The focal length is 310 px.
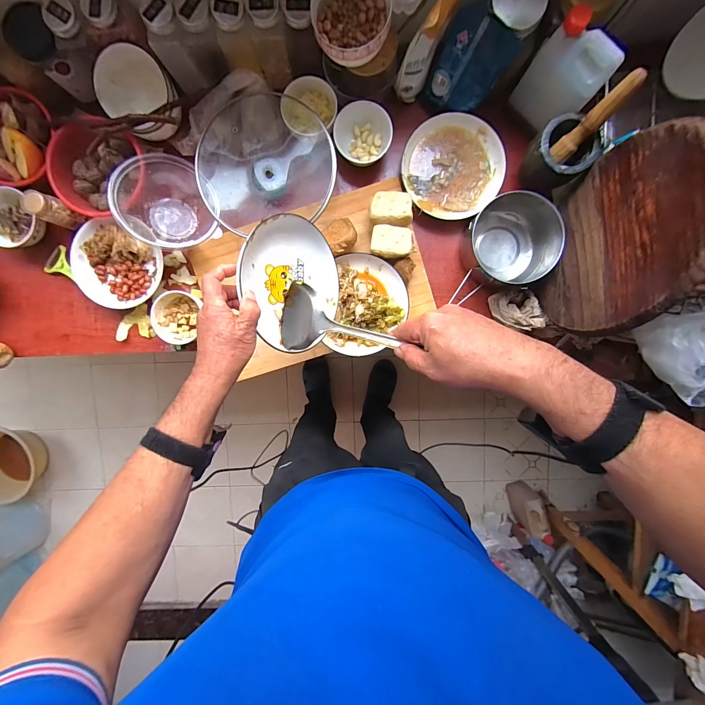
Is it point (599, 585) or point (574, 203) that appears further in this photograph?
point (599, 585)

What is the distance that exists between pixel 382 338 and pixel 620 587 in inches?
50.69

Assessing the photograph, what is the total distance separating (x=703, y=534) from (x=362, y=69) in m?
0.75

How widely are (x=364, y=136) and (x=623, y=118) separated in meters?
0.52

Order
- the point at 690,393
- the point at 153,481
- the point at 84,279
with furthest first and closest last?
the point at 84,279 > the point at 690,393 > the point at 153,481

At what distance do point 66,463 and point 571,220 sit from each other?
2184 mm

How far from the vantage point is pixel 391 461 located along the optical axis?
26.63 inches

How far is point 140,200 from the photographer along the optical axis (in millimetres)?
617

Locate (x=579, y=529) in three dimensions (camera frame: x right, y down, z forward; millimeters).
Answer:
(886, 691, 1222)

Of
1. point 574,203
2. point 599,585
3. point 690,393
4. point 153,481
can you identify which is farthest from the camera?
point 599,585

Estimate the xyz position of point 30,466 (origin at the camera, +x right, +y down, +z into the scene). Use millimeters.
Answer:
(-1491, 525, 1445)

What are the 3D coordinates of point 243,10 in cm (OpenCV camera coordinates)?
(-17.9, -56.0, 51.2)

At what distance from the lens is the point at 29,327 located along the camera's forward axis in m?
0.68

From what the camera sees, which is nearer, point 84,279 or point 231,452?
point 84,279

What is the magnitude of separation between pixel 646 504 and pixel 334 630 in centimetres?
25.2

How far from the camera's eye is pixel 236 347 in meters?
0.38

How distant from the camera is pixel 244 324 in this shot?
1.271 feet

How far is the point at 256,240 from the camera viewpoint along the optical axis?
42.5 cm

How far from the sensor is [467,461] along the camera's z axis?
4.770 feet

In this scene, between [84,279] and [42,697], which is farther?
[84,279]

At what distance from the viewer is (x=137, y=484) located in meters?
0.30

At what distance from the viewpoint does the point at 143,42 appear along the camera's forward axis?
0.56 m

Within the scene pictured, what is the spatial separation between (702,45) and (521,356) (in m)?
0.72
